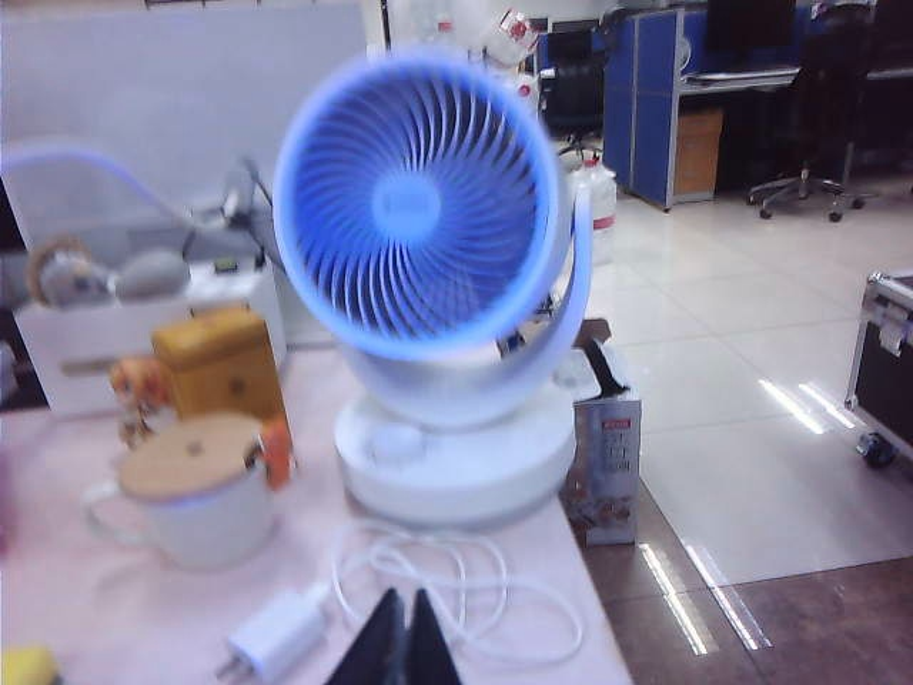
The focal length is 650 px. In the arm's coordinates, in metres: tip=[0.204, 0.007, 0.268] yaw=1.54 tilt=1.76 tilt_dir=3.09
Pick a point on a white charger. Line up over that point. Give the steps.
White charger: pixel (274, 634)
Spot straight below the gripper: below the image
Error right in the image ~ -0.130 m
Error up in the image ~ 0.224 m
Image right, in the arm's axes = (cos(yaw), sin(yaw)) = (cos(1.54), sin(1.54)) = (0.031, 1.000)
Image up, in the arm's axes = (-sin(yaw), cos(yaw)) = (-1.000, 0.031)
Move = error right * image right + error up * image up = -0.130 * (0.031, 1.000) + 0.224 * (-1.000, 0.031) = (-0.228, -0.123) m
Target = tip + move = (0.204, 0.007) + (-0.228, -0.123) = (-0.024, -0.116) m
Distance to move = sqrt((-0.228)**2 + (-0.123)**2) = 0.259 m
Lined up before the move (within 0.02 m)? 0.259 >= 0.02, so no
